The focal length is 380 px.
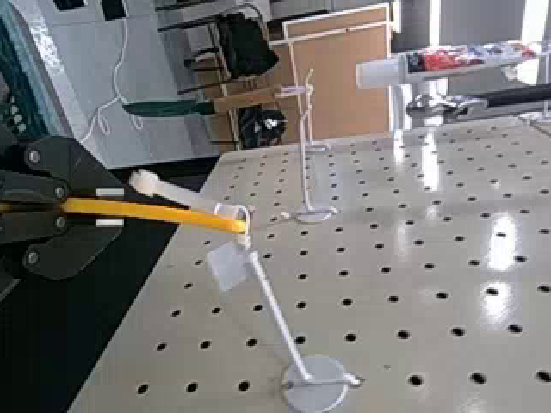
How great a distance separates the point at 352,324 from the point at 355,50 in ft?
12.309

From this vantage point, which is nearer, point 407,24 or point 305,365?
point 305,365

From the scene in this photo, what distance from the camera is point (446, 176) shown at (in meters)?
0.369

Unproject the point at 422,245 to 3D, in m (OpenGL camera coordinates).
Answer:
(0.109, -0.029, -0.277)

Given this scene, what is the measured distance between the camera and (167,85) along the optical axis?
122.68 inches

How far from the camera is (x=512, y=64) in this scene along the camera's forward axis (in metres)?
0.416

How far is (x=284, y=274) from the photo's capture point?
0.274 m

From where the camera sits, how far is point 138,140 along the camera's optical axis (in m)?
2.632

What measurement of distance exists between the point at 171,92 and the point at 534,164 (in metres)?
3.194

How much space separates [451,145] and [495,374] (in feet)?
1.026

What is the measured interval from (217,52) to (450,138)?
3369 mm

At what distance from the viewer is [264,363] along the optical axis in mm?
207

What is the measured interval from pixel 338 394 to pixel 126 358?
0.131 meters

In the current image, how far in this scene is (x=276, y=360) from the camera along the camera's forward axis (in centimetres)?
20.8

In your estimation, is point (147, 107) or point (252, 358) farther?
point (147, 107)

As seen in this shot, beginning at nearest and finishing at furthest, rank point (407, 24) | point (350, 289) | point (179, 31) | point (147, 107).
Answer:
point (350, 289)
point (147, 107)
point (179, 31)
point (407, 24)

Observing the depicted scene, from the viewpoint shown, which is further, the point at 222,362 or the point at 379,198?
the point at 379,198

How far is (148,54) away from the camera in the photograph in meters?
2.817

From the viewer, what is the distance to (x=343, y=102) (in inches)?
147.68

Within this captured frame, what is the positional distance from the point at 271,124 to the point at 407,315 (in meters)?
3.293

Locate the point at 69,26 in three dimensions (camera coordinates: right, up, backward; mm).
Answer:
(-1092, 956, -1955)

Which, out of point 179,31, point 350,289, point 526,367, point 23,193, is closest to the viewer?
point 23,193

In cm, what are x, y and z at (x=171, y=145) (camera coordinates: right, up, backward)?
(-89.1, 52.4, -318.8)
